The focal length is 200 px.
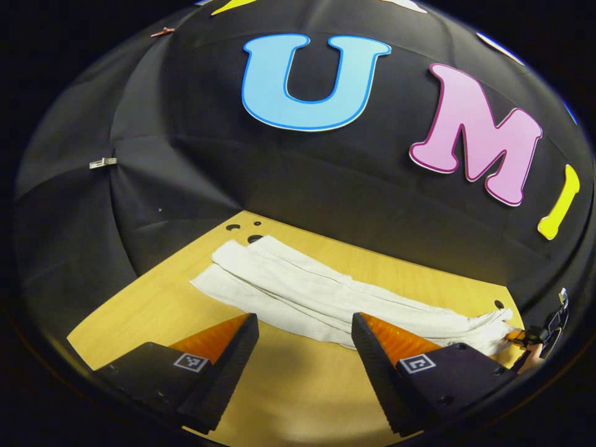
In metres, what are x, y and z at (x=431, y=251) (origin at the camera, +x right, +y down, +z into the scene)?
(0.383, 0.089, 0.475)

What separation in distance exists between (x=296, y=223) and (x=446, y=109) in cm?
53.6

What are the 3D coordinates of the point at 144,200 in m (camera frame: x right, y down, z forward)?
(-0.552, -0.098, 0.556)

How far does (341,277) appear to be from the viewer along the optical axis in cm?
44.2

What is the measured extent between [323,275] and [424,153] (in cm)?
38.0

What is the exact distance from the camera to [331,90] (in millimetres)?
310

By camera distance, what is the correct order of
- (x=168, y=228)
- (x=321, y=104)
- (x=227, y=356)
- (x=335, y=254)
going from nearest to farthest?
(x=227, y=356) → (x=321, y=104) → (x=335, y=254) → (x=168, y=228)

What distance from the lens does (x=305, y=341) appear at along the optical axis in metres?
0.276

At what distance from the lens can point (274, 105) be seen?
0.358m

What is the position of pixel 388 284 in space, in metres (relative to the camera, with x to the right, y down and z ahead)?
(0.232, 0.179, 0.452)

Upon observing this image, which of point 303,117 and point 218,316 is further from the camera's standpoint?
point 303,117

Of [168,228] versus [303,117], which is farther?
[168,228]

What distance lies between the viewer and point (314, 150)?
415 mm

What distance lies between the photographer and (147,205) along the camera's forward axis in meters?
0.570

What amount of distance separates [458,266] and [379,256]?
28.6 centimetres

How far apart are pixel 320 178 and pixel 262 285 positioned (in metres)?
0.303

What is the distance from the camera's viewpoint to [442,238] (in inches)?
16.94

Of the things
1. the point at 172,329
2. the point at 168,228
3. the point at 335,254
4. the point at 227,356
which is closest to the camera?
the point at 227,356

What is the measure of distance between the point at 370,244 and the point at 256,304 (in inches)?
14.72

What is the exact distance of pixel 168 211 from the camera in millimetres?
623

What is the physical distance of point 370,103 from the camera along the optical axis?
30.9cm

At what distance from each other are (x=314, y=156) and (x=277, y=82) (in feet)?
0.709

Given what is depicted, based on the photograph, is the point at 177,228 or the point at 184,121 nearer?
the point at 184,121
